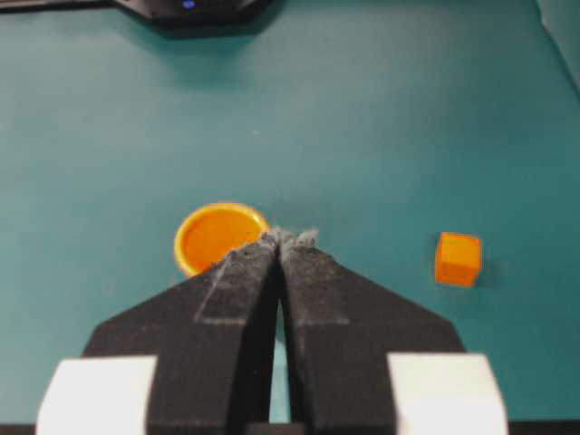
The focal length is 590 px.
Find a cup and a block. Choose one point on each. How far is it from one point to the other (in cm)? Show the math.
Cup: pixel (217, 236), depth ≈ 38.6 cm
Block: pixel (458, 259), depth ≈ 40.5 cm
Gap in the image plane ≈ 16.4 cm
Depth gap = 40.5 − 38.6 = 1.9 cm
Total distance = √(gap in the image plane² + depth gap²) = √(16.4² + 1.9²) = 16.5 cm
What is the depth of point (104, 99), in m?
0.52
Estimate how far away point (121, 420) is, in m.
0.08
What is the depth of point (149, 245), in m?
0.43
